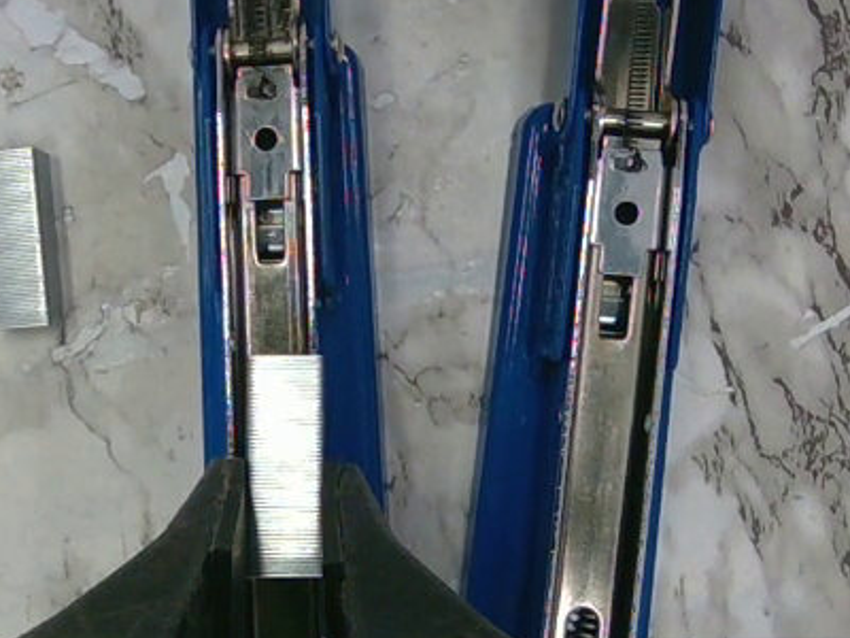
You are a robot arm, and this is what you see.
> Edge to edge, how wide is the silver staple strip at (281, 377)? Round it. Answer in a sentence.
For the silver staple strip at (281, 377), the width is 1 cm.
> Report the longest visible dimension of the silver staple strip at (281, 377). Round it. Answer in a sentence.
At its longest, the silver staple strip at (281, 377) measures roughly 3 cm.
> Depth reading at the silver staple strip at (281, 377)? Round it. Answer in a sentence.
The silver staple strip at (281, 377) lies at roughly 15 cm from the camera.
